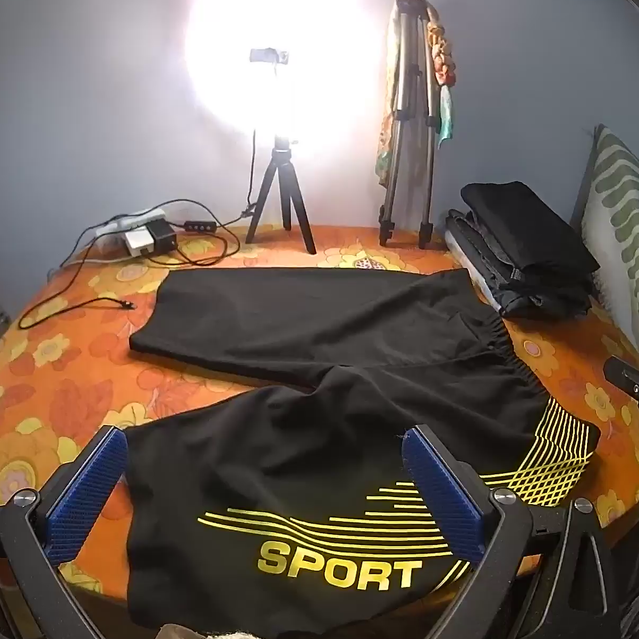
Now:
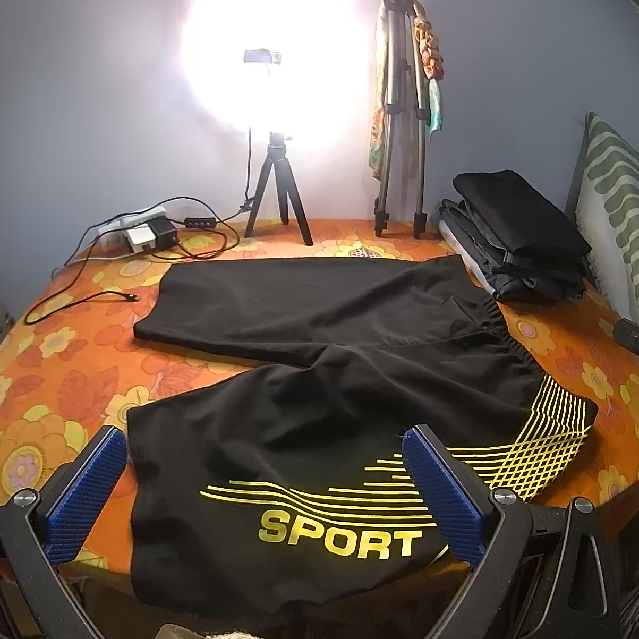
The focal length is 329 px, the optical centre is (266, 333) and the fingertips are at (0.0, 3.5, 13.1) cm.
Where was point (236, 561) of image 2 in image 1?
[233, 589]
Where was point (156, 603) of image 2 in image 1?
[153, 629]
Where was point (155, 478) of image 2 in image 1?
[150, 503]
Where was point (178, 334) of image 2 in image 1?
[175, 347]
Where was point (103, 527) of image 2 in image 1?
[96, 550]
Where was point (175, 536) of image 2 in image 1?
[171, 563]
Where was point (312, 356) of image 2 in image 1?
[315, 378]
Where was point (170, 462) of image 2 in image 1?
[165, 486]
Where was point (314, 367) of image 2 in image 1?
[317, 391]
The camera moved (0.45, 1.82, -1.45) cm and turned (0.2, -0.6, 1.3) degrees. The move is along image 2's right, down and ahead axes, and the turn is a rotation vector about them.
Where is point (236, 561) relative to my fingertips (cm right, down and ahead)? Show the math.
In image 1: (233, 589)
Lens distortion: too large to triangulate
Estimated depth ≈ 18.3 cm
Right of the camera ≈ -2.1 cm
Down from the camera ≈ 15.5 cm
Offset = (right, down, depth) − fingertips = (-2.1, 15.5, 18.3) − (0.0, 3.5, 13.1) = (-2.1, 12.0, 5.2) cm
If I closed now, would that point be between the fingertips? no
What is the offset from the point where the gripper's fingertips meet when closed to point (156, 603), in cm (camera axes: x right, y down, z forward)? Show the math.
In image 1: (153, 629)
Lens distortion: too large to triangulate
Estimated depth ≈ 16.4 cm
Right of the camera ≈ -7.9 cm
Down from the camera ≈ 19.3 cm
Offset = (right, down, depth) − fingertips = (-7.9, 19.3, 16.4) − (0.0, 3.5, 13.1) = (-7.9, 15.8, 3.3) cm
If I closed now, would that point be between the fingertips? no
